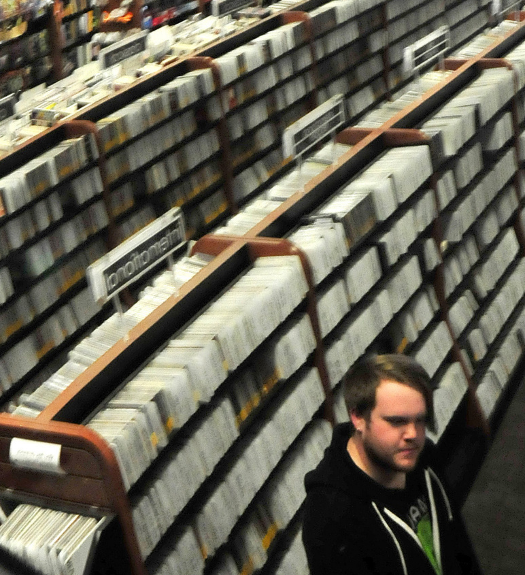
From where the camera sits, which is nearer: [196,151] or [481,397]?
[481,397]

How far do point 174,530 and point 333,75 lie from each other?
5.38 metres

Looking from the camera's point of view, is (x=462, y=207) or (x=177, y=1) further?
(x=177, y=1)

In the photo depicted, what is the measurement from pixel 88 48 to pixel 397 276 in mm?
6606

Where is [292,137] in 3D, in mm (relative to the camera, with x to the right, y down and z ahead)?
(131, -651, 3832)

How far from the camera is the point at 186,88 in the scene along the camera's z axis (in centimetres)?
550

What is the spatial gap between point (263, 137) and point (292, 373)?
11.6ft

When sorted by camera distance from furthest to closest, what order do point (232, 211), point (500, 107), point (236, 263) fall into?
point (232, 211) > point (500, 107) > point (236, 263)

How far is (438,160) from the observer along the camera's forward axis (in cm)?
429

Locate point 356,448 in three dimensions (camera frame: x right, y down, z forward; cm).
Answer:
(22, 39, 212)

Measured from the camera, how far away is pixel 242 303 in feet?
9.60

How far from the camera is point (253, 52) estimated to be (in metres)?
6.11

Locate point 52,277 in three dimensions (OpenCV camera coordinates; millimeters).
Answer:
(-1068, -48, 4515)

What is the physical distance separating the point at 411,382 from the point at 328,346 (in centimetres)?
130

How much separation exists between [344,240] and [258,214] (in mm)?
374

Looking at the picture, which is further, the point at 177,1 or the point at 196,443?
the point at 177,1

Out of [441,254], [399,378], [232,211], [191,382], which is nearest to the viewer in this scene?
[399,378]

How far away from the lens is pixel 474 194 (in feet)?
15.6

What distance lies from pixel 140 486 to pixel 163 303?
2.07 ft

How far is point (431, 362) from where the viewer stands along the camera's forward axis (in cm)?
413

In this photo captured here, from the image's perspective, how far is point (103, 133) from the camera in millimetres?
4852

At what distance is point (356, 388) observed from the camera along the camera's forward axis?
7.11 feet

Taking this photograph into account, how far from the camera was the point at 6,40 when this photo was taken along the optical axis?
845 centimetres
